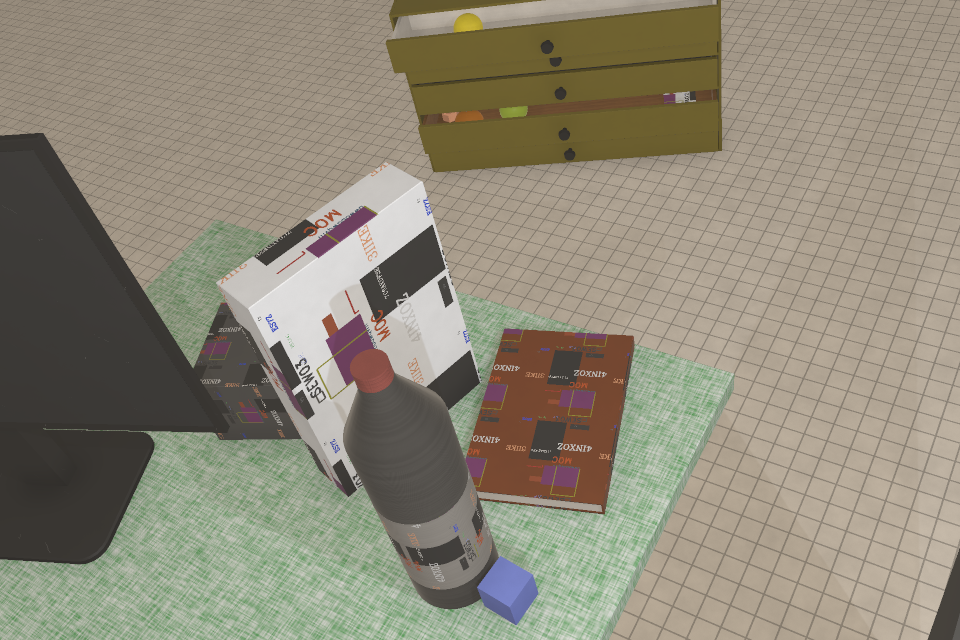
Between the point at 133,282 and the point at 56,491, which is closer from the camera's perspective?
the point at 133,282

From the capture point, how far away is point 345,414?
3.089 ft

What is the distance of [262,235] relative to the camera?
4.403 ft

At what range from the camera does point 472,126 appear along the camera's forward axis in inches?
88.67

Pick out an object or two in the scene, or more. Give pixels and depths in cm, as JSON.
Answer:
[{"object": "cube", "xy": [508, 590], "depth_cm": 85.7}, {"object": "box", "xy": [351, 307], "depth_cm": 87.9}]

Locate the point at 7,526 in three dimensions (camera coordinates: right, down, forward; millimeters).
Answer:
(-528, 231, 1055)

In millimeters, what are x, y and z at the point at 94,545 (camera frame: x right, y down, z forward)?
(-414, 242, 1014)

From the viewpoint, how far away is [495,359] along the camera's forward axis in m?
1.076

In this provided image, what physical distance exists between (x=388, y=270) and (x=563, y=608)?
0.355 metres

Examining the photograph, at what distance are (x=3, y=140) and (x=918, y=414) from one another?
153.6 centimetres

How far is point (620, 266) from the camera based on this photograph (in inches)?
81.64

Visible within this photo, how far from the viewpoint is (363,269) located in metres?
0.868

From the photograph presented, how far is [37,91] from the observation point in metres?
3.151

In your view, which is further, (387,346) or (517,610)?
(387,346)

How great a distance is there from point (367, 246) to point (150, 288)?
0.574 meters

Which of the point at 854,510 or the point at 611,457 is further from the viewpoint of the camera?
the point at 854,510

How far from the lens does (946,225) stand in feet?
6.476

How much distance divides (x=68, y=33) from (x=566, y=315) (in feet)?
7.916
